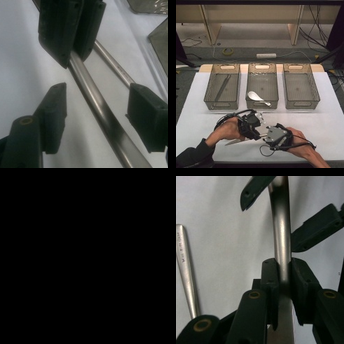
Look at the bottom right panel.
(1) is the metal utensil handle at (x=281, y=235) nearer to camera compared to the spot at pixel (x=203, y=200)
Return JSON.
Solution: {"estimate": true}
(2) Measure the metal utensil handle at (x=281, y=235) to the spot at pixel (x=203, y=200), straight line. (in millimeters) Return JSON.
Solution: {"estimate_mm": 111}
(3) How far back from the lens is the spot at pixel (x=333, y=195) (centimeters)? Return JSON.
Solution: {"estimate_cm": 17.3}
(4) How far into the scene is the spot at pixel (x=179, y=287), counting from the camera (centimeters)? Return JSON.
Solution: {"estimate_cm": 15.1}
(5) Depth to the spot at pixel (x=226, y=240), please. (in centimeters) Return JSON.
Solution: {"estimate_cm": 15.8}
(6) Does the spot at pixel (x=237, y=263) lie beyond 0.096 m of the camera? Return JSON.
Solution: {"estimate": true}
